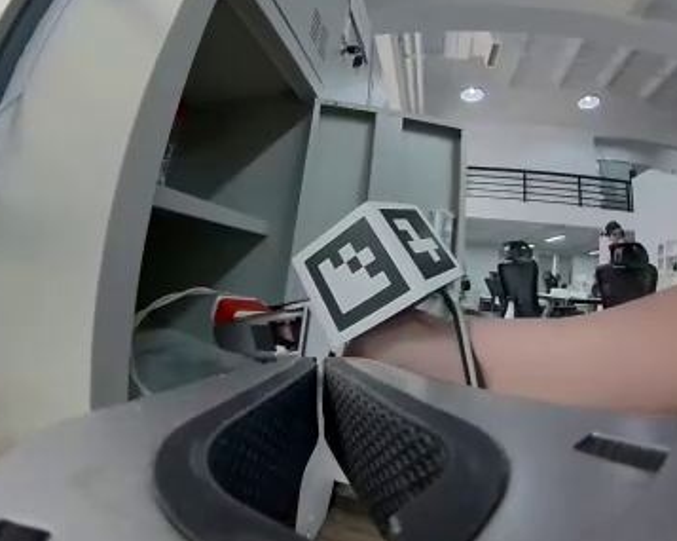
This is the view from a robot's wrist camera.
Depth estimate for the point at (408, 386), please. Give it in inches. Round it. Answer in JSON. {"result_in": 4}
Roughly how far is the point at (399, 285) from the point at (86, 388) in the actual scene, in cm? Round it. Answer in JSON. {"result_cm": 20}
